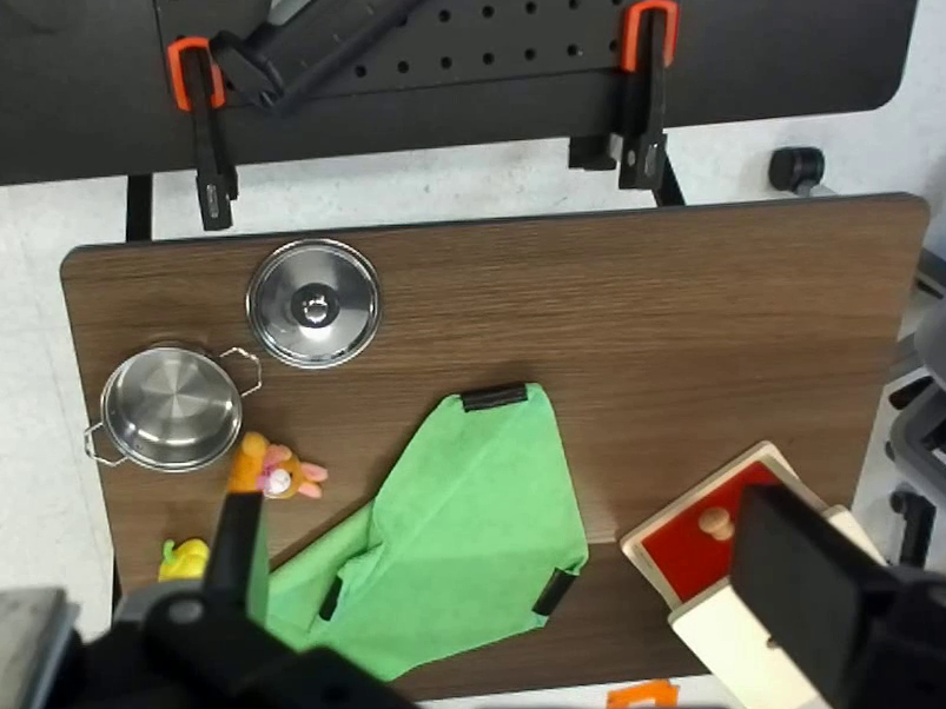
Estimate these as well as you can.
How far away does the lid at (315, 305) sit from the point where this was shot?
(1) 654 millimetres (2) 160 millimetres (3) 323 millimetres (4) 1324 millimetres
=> 1
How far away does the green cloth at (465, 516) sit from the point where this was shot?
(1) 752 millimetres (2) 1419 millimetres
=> 1
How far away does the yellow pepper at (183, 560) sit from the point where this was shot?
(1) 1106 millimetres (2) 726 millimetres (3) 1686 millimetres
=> 2
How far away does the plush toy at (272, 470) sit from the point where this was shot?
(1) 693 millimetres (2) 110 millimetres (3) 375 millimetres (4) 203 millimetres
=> 1
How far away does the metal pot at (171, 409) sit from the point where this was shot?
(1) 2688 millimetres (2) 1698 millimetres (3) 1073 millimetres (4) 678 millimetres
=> 4
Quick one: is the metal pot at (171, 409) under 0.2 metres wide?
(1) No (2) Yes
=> 2
